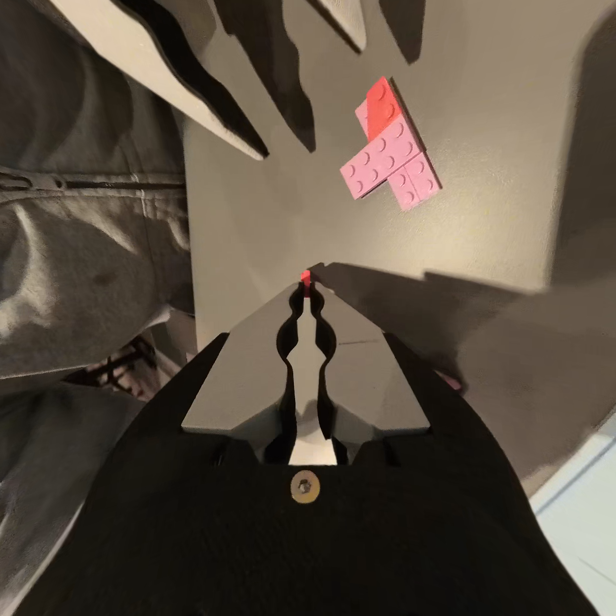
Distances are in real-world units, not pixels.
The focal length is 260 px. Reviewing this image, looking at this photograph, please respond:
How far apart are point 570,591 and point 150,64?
0.546ft

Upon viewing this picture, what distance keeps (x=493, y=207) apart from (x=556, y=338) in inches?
2.23

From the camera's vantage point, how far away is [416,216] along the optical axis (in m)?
0.115

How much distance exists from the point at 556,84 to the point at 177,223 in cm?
23.3

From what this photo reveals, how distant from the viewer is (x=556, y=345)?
0.101 meters

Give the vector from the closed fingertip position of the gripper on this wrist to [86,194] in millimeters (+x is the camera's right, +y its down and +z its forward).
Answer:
(-145, -61, 17)

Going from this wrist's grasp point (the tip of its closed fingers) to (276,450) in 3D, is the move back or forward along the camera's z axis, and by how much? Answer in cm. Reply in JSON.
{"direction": "forward", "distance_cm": 7.3}

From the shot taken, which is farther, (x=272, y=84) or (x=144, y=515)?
(x=272, y=84)

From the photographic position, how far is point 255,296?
0.654ft

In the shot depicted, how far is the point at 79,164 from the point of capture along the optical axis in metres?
0.164

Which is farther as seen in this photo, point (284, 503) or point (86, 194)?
point (86, 194)

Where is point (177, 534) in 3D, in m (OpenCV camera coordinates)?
(-0.022, 0.039, 0.044)

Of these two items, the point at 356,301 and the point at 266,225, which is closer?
the point at 356,301

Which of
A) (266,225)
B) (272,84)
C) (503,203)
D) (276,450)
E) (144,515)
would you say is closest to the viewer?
(144,515)

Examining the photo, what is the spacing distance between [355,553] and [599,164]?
0.124 m

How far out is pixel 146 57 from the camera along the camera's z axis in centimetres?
8.6

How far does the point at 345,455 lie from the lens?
19.6cm

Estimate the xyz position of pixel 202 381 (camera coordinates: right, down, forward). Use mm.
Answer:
(-32, 22, 78)

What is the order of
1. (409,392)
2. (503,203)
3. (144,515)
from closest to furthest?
(144,515)
(409,392)
(503,203)

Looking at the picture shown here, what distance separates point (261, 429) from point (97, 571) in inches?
1.42

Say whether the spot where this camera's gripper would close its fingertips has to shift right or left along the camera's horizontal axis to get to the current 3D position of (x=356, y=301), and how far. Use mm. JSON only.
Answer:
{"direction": "right", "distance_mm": 28}

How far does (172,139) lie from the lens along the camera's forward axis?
0.619 ft

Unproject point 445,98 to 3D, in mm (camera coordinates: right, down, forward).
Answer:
(51, -78, 96)

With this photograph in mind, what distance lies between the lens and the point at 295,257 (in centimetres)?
16.3

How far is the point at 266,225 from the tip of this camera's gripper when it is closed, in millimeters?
51

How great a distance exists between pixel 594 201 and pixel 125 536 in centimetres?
14.8

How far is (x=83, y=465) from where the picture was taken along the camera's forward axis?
20.4 centimetres
